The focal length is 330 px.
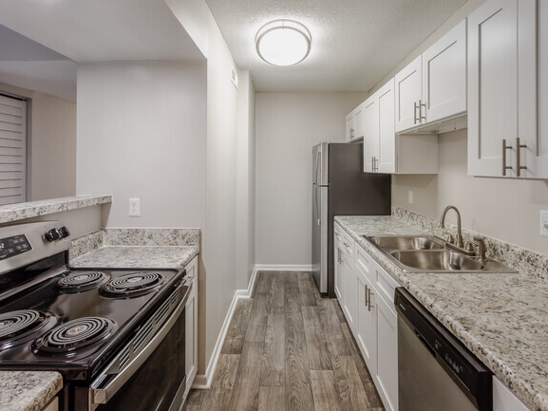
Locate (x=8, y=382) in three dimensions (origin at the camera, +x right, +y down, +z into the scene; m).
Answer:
(-0.63, 0.42, 0.79)

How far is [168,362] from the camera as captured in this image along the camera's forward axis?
146 centimetres

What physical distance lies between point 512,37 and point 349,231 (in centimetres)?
184

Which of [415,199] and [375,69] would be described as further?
[375,69]

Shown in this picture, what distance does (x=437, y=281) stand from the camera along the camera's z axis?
1.51 metres

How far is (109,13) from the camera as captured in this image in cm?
153

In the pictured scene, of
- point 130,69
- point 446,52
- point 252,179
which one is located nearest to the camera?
point 446,52

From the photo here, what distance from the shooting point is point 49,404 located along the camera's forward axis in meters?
0.80

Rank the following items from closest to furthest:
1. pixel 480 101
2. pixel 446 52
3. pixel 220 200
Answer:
pixel 480 101
pixel 446 52
pixel 220 200

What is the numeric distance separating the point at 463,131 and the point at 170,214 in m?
2.02

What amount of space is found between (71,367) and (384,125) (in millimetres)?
2737

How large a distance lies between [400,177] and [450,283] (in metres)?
2.14

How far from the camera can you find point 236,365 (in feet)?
8.01

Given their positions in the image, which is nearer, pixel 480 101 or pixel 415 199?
pixel 480 101

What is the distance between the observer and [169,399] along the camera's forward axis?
57.8 inches

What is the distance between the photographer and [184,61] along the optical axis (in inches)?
82.6

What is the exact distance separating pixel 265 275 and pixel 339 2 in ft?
11.0

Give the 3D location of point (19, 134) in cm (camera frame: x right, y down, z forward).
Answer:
(-298, -83, 389)

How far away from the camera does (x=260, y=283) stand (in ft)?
14.1

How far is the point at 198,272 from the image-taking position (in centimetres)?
214

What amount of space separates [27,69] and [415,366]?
4033 millimetres

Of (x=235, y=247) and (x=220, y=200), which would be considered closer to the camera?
(x=220, y=200)

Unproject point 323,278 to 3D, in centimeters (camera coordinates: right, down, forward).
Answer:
(56, 83, 381)
